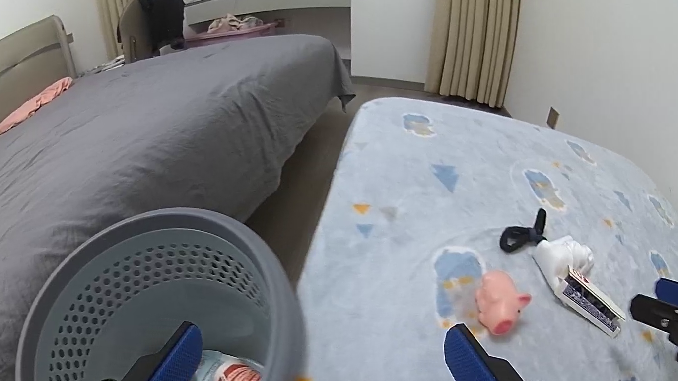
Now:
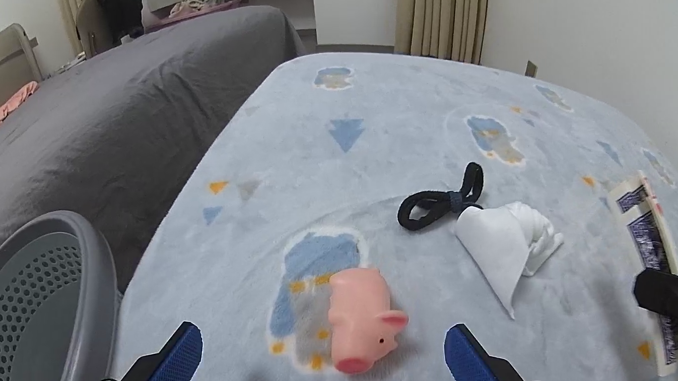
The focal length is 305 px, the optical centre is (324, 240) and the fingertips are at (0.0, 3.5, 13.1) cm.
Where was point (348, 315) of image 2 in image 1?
[502, 296]
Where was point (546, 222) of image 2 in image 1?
[589, 251]
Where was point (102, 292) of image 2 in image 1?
[289, 285]
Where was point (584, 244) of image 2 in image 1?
[606, 266]
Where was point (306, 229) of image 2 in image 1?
[443, 246]
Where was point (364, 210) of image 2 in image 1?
[475, 236]
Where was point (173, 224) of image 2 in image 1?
[333, 235]
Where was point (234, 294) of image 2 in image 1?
[405, 289]
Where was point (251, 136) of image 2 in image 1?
[372, 169]
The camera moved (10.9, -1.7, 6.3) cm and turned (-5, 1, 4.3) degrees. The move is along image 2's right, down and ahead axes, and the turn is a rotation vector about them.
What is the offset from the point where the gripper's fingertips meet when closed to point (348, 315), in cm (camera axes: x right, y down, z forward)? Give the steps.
Match in image 1: (502, 296)
Lens distortion: too large to triangulate
Estimated depth ≈ 12.0 cm
Right of the camera = (x - centre x) × depth / focal length = (348 - 324) × 12.0 / 305 = 0.9 cm
Down from the camera = (y - centre y) × depth / focal length = (315 - 240) × 12.0 / 305 = 3.0 cm
From the fingertips = (right, down, depth) - fingertips = (0.9, 3.0, 12.0) - (0.0, 3.5, 13.1) = (0.9, -0.5, -1.1) cm
Is that point where the fingertips would close? yes
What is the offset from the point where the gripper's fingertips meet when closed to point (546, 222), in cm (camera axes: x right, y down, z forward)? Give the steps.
Match in image 1: (589, 251)
Lens distortion: too large to triangulate
Estimated depth ≈ 14.4 cm
Right of the camera ≈ 13.1 cm
Down from the camera ≈ -1.1 cm
From the fingertips = (right, down, depth) - fingertips = (13.1, -1.1, 14.4) - (0.0, 3.5, 13.1) = (13.1, -4.6, 1.3) cm
Is that point where the fingertips would close? no
